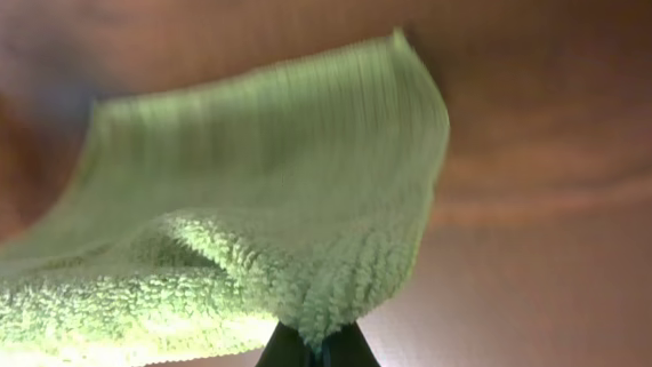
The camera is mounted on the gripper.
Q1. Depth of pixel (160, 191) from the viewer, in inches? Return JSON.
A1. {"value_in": 11.5}

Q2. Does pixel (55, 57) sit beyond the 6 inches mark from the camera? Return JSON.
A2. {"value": true}

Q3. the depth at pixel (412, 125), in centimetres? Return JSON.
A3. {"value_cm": 23.0}

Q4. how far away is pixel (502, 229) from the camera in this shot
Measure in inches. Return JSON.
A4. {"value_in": 8.5}

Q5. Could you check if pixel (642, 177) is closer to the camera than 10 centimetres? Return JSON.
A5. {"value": false}

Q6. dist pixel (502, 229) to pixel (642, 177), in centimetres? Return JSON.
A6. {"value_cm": 7.1}

